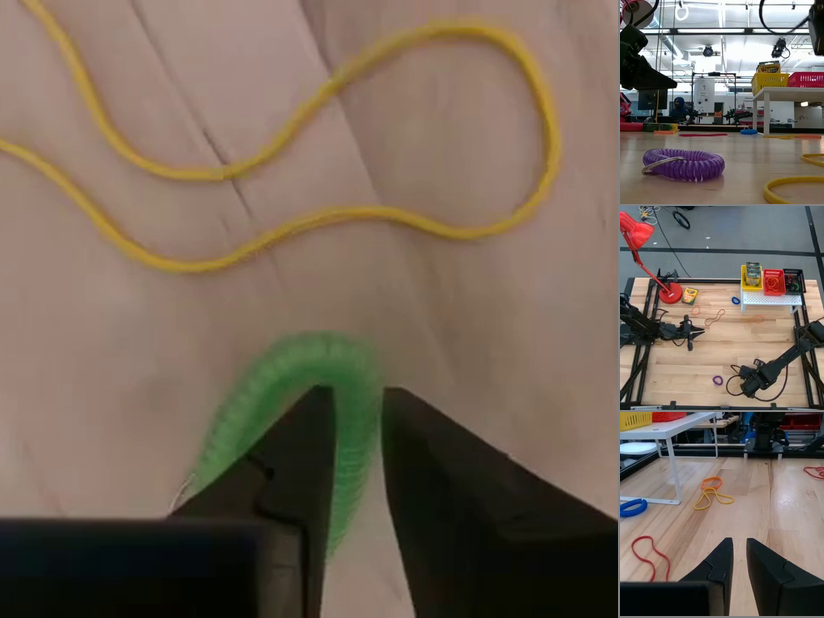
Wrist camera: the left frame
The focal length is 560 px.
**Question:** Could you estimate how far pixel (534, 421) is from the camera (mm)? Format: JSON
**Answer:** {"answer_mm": 117}

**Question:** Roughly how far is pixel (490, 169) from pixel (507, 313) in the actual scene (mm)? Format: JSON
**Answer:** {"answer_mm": 30}

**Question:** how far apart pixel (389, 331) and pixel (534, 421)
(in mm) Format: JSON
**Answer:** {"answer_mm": 37}

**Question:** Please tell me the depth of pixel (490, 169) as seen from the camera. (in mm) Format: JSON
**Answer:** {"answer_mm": 111}

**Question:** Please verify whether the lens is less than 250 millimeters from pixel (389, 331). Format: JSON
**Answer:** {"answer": true}

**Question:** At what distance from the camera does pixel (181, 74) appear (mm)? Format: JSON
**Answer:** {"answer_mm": 114}

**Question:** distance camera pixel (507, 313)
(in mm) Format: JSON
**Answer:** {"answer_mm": 115}

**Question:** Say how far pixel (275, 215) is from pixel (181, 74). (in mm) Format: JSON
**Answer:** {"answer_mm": 34}

